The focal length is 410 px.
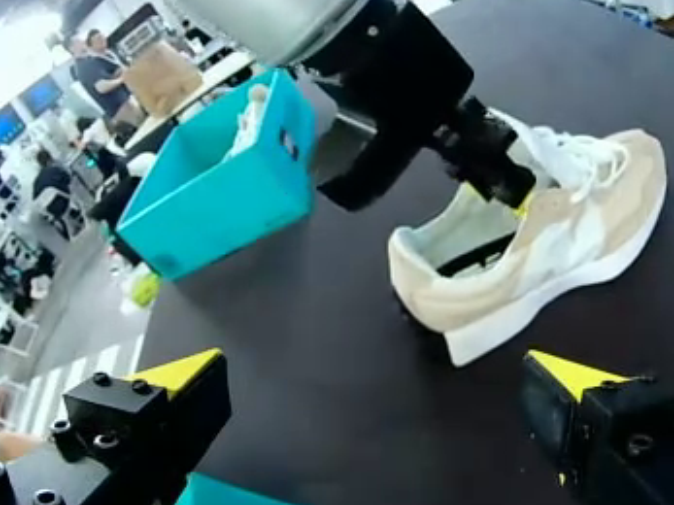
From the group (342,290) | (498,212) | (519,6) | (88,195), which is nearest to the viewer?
(498,212)

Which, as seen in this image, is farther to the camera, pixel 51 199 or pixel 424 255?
pixel 51 199

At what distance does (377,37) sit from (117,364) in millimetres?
2495

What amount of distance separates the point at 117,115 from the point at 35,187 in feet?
6.74

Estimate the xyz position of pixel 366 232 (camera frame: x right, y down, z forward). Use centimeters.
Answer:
(3.6, -2.5, 51.4)

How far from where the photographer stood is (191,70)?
209.6 cm

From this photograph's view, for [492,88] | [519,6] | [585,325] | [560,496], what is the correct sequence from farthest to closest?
[519,6] → [492,88] → [585,325] → [560,496]

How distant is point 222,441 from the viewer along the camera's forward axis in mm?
409

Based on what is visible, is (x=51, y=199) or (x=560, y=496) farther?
(x=51, y=199)

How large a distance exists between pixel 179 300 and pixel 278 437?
0.34 meters

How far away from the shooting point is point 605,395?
0.07 meters

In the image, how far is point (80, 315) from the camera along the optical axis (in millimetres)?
2942

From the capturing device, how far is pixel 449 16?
2.874ft

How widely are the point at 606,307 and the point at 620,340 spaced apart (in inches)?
1.33

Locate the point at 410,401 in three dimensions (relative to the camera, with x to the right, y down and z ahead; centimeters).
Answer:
(6.1, 13.1, 33.8)

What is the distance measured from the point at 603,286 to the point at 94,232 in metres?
5.08

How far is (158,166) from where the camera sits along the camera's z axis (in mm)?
772

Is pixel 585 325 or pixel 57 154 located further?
pixel 57 154

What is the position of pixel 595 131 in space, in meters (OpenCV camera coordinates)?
(0.309, -0.139, 0.406)

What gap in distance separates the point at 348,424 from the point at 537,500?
0.588ft

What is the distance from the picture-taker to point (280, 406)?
40.5cm

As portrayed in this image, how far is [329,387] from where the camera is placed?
39.2 cm

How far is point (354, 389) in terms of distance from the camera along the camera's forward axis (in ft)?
1.23
